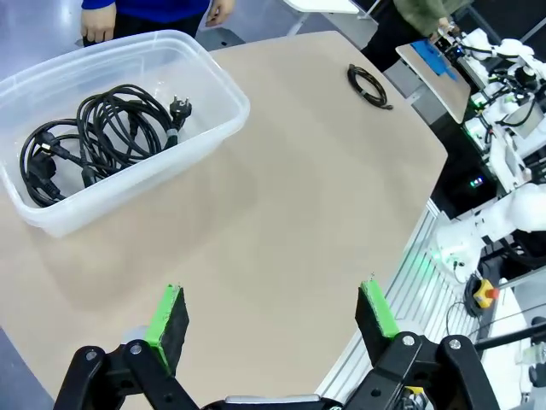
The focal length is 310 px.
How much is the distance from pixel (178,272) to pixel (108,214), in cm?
12.3

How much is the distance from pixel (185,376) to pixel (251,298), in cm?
14.2

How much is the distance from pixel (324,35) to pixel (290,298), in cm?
85.1

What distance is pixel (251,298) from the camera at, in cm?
42.1

